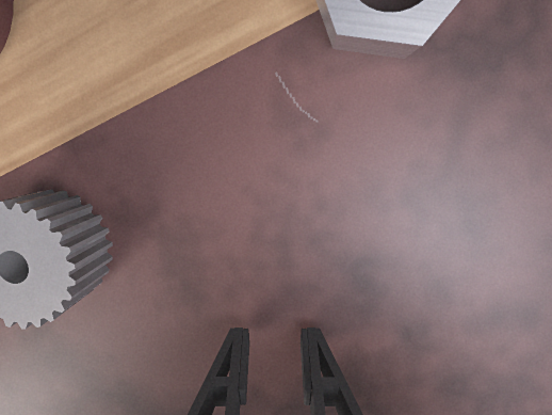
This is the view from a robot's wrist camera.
pixel column 480, row 198 z-depth (cm) = 10.3
pixel column 229, row 164 z-depth (cm) = 10.8
the nut at column 396, row 30 z-depth (cm) = 8.0
